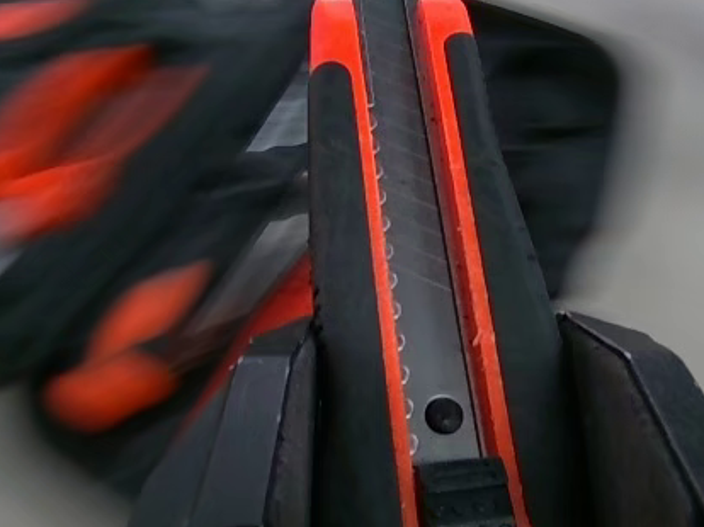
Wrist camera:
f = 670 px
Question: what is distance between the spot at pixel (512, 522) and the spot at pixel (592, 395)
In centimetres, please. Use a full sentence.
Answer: A string stretched from the spot at pixel (512, 522) to the spot at pixel (592, 395) would measure 1.8 centimetres.

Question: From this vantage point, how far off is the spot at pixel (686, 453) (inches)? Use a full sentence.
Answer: The estimated depth of the spot at pixel (686, 453) from the camera is 2.4 inches.

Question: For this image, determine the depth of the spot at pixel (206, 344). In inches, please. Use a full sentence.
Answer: The spot at pixel (206, 344) has a depth from the camera of 7.5 inches.

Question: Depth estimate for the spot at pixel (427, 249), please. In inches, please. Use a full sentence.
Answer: In camera coordinates, the spot at pixel (427, 249) has a depth of 4.1 inches.

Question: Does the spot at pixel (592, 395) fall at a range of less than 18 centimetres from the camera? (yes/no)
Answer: Yes

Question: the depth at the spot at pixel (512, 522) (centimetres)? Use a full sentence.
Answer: The spot at pixel (512, 522) sits 7.4 centimetres from the camera.

